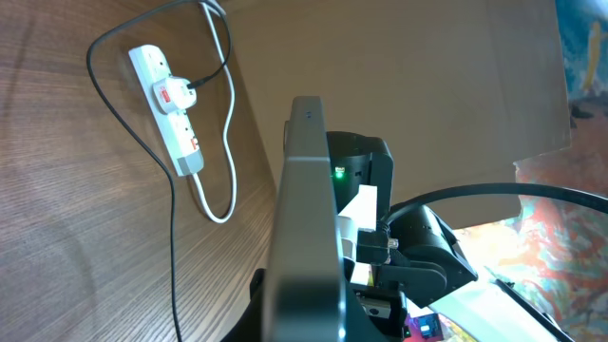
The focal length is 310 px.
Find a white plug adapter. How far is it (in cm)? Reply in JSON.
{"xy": [176, 98], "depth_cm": 44.1}
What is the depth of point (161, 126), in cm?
46.9
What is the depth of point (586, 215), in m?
2.244
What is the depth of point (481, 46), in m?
0.745
